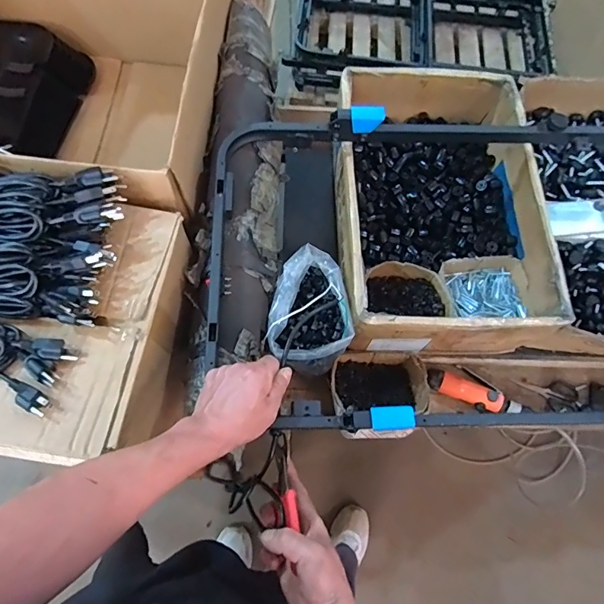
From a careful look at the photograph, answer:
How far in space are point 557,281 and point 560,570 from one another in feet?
4.033

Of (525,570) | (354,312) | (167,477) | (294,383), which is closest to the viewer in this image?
(167,477)

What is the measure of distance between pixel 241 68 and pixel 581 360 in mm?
866

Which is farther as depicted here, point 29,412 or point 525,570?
point 525,570

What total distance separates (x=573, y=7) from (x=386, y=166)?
159.2cm

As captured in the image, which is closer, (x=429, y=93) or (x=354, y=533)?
(x=429, y=93)

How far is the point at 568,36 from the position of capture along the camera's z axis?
5.869 ft

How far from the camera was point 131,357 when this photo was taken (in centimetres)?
55.3

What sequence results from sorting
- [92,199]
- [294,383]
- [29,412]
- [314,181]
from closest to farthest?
[29,412]
[92,199]
[294,383]
[314,181]

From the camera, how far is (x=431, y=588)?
1.304m

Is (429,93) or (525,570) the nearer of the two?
(429,93)

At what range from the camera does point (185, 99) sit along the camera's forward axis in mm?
668

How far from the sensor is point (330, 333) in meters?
0.690

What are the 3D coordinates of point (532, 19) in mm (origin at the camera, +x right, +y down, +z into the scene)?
(1020, -1249, 1893)

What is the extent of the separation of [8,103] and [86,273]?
59.6 cm

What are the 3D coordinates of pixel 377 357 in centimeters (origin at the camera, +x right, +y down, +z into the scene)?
(14.0, 10.2, 78.9)

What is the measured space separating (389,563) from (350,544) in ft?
0.663

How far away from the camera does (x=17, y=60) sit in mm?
940

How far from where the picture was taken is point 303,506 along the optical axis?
54.7 centimetres

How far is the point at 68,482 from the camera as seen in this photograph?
0.393m

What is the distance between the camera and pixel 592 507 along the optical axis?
1485 millimetres

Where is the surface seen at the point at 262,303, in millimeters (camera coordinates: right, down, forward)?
(-62, 2, 683)

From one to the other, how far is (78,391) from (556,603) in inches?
60.94
